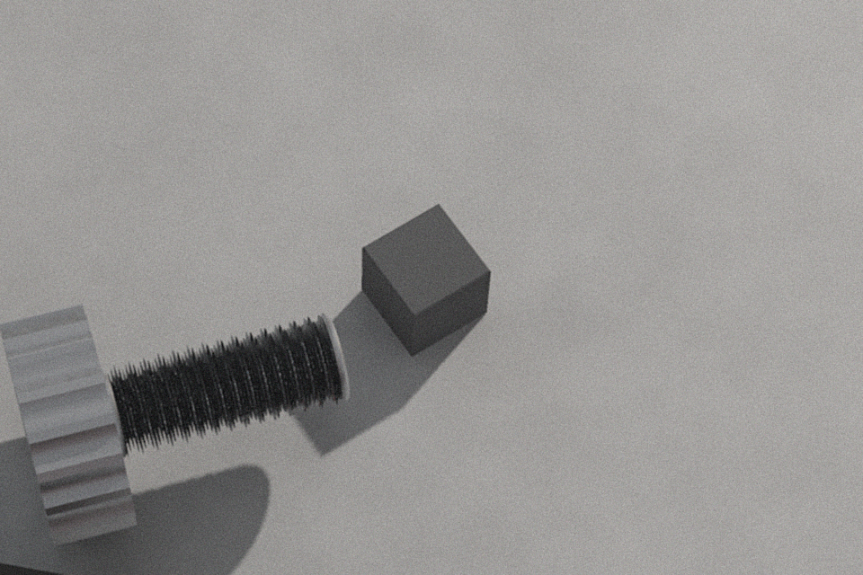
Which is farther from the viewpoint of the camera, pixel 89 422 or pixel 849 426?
pixel 849 426

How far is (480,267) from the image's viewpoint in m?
0.614

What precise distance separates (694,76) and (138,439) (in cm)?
16.2

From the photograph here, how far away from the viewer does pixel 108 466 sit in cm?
56.9

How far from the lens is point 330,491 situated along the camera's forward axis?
610 millimetres

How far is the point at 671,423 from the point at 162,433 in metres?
0.112

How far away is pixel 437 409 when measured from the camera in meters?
0.620

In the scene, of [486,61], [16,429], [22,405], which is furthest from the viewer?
[486,61]

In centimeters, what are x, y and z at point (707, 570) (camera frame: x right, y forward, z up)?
(5.9, 60.4, -6.0)

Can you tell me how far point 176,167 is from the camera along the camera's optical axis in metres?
0.646

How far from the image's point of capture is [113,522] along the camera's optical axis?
0.580 m

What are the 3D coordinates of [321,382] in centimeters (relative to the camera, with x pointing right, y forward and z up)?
(-2.3, 59.3, -2.0)

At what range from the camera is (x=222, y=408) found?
0.590m

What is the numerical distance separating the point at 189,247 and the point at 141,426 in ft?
0.209

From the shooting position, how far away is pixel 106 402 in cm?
56.9

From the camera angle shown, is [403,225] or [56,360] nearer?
[56,360]

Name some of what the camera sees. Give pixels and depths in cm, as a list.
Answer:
- block (425, 279): 61.2 cm

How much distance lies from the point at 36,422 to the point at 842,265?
0.189 m
